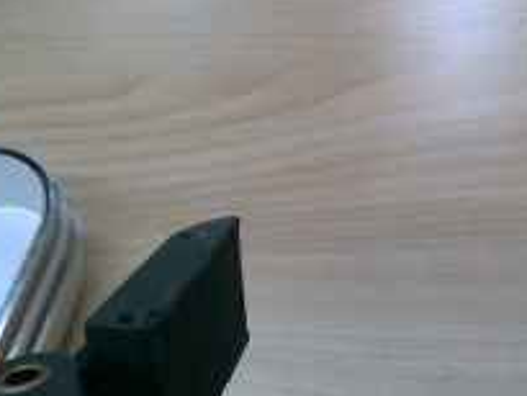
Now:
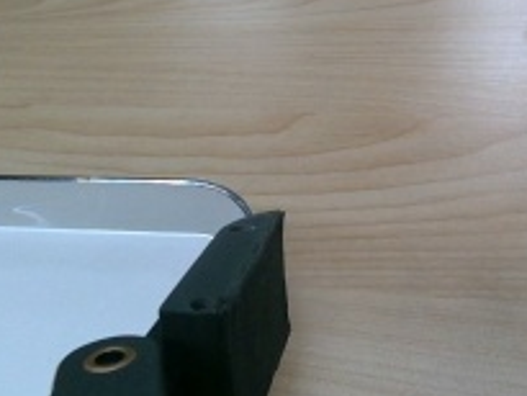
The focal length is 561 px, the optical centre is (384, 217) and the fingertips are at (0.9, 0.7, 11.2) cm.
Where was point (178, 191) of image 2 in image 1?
out of view
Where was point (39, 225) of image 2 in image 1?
out of view
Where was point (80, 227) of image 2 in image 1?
out of view
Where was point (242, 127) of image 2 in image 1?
[82, 93]
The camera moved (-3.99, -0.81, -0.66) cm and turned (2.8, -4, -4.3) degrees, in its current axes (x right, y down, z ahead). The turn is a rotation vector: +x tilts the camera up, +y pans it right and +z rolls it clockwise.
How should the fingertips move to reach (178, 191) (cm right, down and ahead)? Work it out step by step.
Same point in image 1: out of view, so can't triangulate
Depth ≈ 17.8 cm
Right of the camera = (x − centre x) × depth ÷ focal length = (178 − 384) × 17.8 ÷ 561 = -6.5 cm
Down from the camera = (y − centre y) × depth ÷ focal length = (191 − 217) × 17.8 ÷ 561 = -0.8 cm
From the fingertips = (right, down, depth) − fingertips = (-6.5, -0.8, 17.8) − (0.9, 0.7, 11.2) = (-7.4, -1.5, 6.6) cm
Would closing now pinch that exact spot? no
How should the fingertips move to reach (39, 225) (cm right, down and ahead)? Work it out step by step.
Same point in image 1: out of view, so can't triangulate
Depth ≈ 19.7 cm
Right of the camera = (x − centre x) × depth ÷ focal length = (39 − 384) × 19.7 ÷ 561 = -12.1 cm
Down from the camera = (y − centre y) × depth ÷ focal length = (225 − 217) × 19.7 ÷ 561 = 0.3 cm
From the fingertips = (right, down, depth) − fingertips = (-12.1, 0.3, 19.7) − (0.9, 0.7, 11.2) = (-13.0, -0.4, 8.5) cm
Would closing now pinch that exact spot? no
